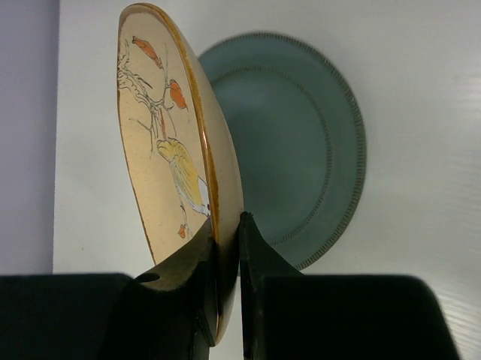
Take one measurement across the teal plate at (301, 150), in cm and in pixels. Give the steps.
Actual span ≈ 19.7 cm
Edges: (263, 32), (329, 248)
Span in pixels = sqrt((329 - 263)^2 + (248 - 32)^2) = 226 px
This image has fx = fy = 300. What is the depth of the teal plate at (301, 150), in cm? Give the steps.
Depth = focal length * actual span / span in pixels = 300 * 19.7 / 226 = 26.2 cm
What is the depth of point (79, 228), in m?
0.474
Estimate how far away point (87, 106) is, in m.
0.442
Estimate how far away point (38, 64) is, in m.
0.477
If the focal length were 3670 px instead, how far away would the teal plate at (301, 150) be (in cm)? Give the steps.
Depth = focal length * actual span / span in pixels = 3670 * 19.7 / 226 = 319.9 cm
